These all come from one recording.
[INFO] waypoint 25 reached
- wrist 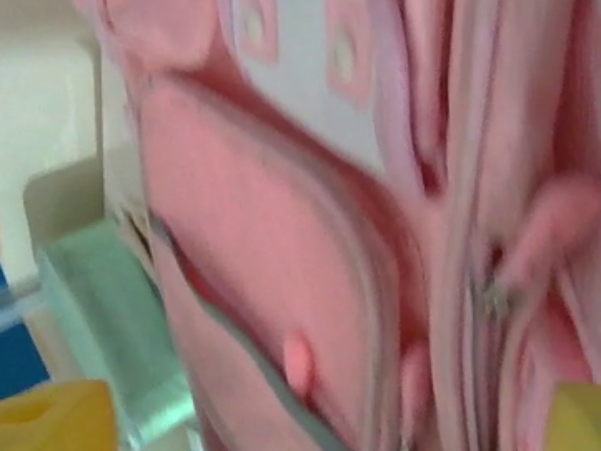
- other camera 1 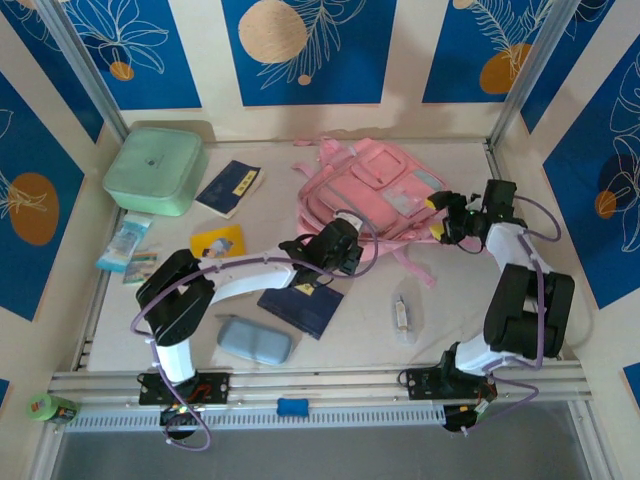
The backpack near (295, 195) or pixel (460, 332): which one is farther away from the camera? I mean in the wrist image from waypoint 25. the backpack near (295, 195)
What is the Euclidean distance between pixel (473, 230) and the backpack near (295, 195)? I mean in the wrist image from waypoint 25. 7.8cm
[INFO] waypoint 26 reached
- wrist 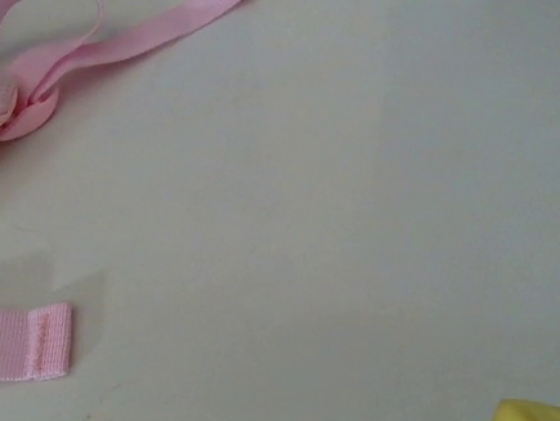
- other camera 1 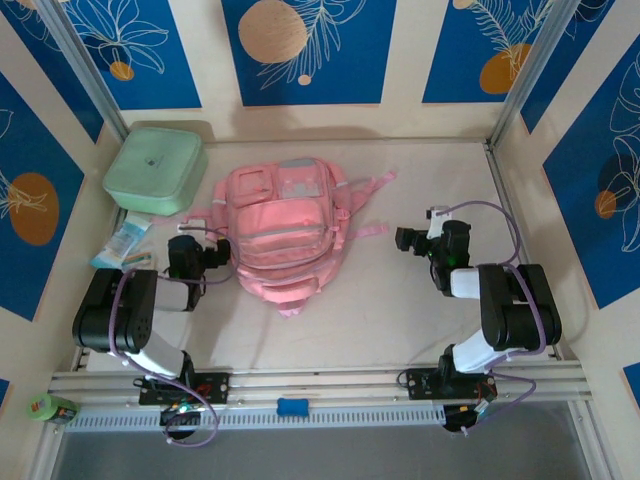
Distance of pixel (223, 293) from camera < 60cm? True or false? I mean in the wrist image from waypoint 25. true
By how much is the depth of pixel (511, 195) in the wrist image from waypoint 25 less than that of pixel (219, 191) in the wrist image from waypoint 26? 5.7cm
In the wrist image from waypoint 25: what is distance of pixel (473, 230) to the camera 14.6cm
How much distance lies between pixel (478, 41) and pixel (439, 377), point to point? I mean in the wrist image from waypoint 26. 15.2cm
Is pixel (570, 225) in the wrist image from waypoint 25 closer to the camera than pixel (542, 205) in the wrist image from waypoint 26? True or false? true
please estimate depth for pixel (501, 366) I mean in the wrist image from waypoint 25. 16.1cm
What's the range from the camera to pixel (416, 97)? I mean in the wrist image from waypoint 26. 21.3cm
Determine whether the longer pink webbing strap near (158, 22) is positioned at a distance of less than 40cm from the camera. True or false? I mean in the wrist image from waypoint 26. true
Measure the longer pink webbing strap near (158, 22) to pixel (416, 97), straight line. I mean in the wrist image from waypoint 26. 13.6cm
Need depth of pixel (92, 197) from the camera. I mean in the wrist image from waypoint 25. 86.8cm
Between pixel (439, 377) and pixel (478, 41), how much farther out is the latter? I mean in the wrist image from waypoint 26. 8.5cm
